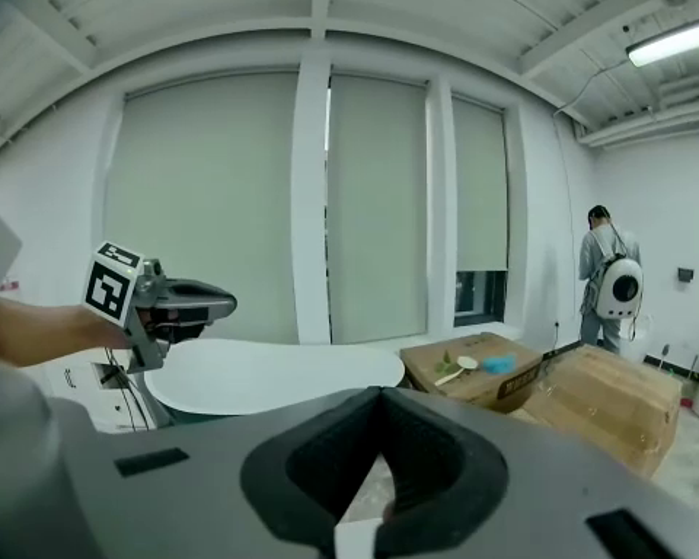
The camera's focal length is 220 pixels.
Measured in 3D, the distance from point [398, 219] to the person seen at [593, 254] is one hundred forty-five centimetres.
The camera sees the person seen at [593, 254] at a depth of ninety-five centimetres.
A straight line from point [391, 124] to point [565, 108] would be one hundred ninety centimetres long.
The depth of point [248, 179] is one hundred thirty-seven centimetres.
The depth of point [324, 235] is one hundred thirty-six centimetres.
The distance between the lens and point [391, 124] is one hundred forty-three centimetres.
Looking through the camera, point [565, 108] is about one hundred twenty-one centimetres away.
The z-distance from the camera to point [524, 274] is one hundred fifty-four centimetres.
